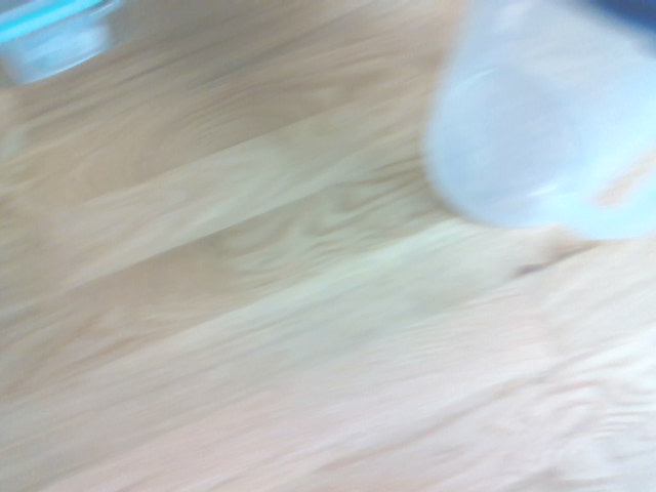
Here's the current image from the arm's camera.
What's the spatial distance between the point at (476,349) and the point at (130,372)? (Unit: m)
Roughly 0.198 m in a straight line.
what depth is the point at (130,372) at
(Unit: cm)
About 35.4 cm from the camera.
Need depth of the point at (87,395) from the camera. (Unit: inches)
Its depth is about 13.8 in.
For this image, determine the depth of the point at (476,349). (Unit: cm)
The depth is 36.3 cm.
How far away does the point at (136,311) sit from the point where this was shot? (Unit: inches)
14.3 in.
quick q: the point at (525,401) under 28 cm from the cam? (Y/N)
N
